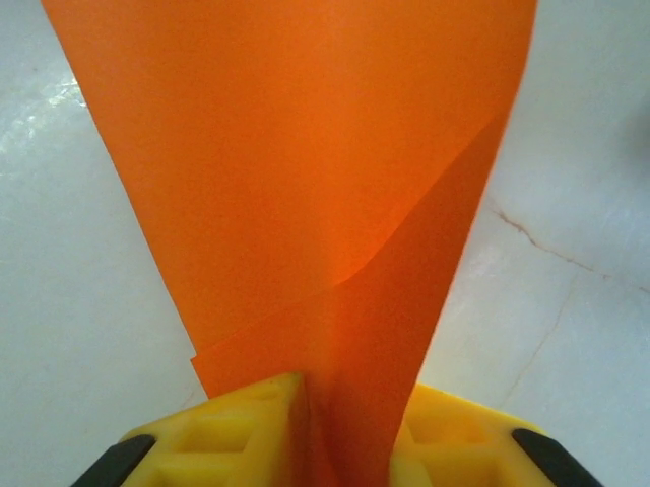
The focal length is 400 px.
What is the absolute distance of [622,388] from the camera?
11.1cm

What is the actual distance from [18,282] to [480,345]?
0.11 metres

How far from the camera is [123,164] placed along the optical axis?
89 millimetres

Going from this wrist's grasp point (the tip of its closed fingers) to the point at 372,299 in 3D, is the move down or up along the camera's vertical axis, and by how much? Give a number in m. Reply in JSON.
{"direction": "up", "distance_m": 0.022}

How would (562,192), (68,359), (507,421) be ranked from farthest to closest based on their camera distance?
(562,192) → (68,359) → (507,421)

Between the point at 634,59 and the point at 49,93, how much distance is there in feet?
0.50

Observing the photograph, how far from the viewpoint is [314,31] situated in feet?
0.32

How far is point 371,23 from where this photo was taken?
0.10m

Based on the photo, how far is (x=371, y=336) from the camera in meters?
0.09

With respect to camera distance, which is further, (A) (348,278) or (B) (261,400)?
(A) (348,278)

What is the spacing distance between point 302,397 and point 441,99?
0.08 meters

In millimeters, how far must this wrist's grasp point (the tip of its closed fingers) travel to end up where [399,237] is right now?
40

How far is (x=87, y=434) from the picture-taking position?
3.46 inches

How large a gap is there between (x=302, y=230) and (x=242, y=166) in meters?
0.02

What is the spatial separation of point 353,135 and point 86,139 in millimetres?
61

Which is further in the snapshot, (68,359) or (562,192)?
(562,192)

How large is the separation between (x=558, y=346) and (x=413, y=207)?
0.06 metres

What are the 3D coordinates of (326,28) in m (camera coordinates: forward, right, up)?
(0.098, 0.000, 0.053)

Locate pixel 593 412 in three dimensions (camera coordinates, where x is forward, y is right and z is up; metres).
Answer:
(0.109, 0.074, -0.047)

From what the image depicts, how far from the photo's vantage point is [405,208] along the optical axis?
10.1 centimetres

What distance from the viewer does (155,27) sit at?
9.0cm

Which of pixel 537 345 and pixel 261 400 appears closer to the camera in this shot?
pixel 261 400

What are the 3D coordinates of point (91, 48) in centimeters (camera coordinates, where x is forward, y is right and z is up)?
(8.9, -5.2, 4.4)

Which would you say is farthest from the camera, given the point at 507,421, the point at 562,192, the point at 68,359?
the point at 562,192

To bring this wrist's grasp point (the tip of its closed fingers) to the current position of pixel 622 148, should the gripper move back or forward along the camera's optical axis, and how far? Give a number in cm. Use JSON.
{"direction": "forward", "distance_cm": 1.9}

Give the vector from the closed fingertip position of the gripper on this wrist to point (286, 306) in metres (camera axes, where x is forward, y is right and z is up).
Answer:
(0.001, -0.011, 0.020)

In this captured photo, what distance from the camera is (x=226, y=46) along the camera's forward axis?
0.307 ft
